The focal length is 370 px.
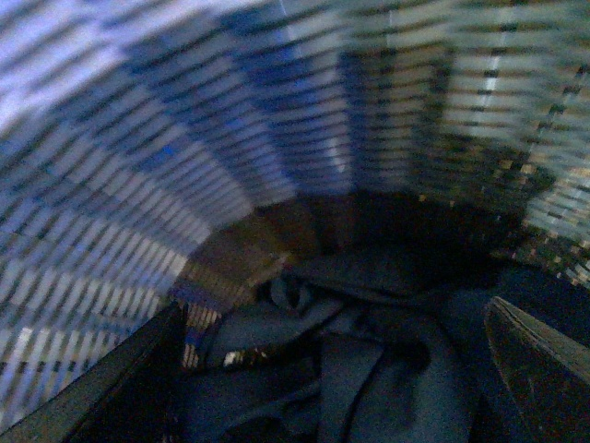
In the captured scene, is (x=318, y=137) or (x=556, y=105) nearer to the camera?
(x=556, y=105)

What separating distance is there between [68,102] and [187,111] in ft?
0.161

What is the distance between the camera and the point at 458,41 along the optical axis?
0.133 meters

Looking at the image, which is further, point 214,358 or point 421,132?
point 214,358

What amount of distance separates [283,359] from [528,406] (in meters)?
0.231

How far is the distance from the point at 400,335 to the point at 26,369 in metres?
0.215

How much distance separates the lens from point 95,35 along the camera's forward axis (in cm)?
11.4

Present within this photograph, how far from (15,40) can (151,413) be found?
107mm

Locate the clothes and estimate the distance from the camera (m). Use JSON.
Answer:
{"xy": [350, 370], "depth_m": 0.240}

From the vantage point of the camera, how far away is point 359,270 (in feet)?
0.922

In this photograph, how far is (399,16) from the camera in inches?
4.98

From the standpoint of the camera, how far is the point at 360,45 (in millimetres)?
140

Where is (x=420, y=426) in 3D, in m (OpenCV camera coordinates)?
(0.069, 0.110, 0.200)

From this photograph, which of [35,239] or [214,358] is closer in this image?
[35,239]

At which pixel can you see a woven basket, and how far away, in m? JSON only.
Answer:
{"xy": [185, 138], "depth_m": 0.180}

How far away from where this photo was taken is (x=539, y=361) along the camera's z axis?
80 mm

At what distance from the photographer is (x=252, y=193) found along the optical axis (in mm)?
261

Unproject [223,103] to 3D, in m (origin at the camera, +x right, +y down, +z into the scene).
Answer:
(-0.033, -0.056, 0.168)

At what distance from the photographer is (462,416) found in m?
0.199
